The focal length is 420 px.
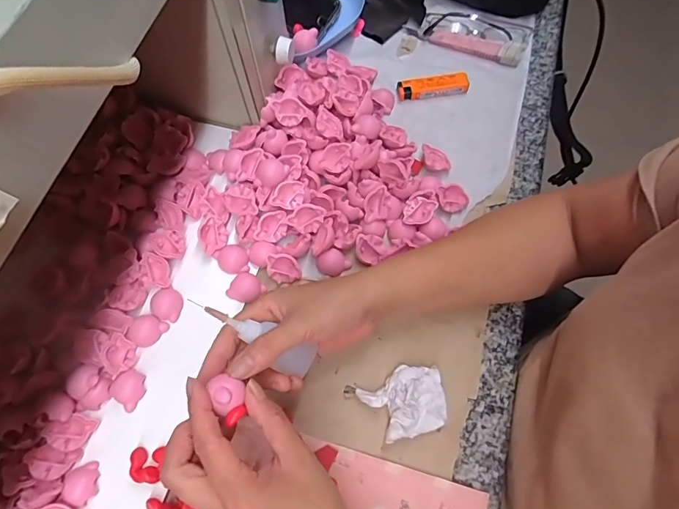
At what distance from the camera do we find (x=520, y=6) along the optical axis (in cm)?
52.7

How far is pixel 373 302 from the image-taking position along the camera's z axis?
0.332 m

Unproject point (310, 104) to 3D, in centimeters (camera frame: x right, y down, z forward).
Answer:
(-3.2, -16.4, 46.4)

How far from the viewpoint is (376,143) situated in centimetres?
43.3

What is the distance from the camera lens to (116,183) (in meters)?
0.419

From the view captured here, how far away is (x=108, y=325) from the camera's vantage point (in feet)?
1.232

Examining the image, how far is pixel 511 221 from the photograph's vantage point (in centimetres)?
36.8

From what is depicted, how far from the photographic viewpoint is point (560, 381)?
0.995ft

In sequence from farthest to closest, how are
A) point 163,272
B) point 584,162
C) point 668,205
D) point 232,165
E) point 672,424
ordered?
point 584,162 > point 232,165 > point 163,272 > point 668,205 > point 672,424

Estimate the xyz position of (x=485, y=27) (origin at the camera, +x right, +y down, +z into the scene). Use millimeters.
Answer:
(178, -279, 528)

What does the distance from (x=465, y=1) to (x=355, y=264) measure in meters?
0.388

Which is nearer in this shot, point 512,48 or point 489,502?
point 489,502

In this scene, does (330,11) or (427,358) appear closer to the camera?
(427,358)

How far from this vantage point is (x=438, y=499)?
0.342m

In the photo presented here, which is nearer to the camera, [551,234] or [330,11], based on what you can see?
[551,234]

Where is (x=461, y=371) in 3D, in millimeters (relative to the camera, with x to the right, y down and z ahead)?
(111, 107, 386)

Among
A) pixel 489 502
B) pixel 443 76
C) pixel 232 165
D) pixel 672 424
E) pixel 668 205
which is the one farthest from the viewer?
pixel 443 76

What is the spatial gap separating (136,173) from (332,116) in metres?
0.210

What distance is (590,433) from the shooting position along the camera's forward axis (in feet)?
0.866

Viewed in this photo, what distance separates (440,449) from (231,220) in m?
0.287

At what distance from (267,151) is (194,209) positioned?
3.77 inches

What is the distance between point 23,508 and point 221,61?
0.400m

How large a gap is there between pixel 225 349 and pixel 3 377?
199 millimetres
